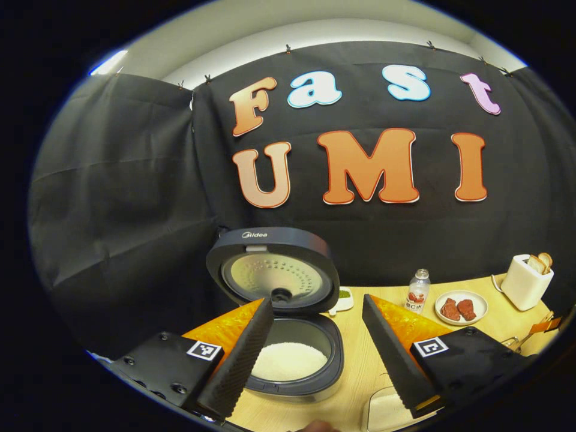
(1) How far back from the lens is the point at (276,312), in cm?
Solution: 38.5
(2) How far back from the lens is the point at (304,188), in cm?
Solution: 75.2
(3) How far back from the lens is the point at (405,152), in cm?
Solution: 53.7
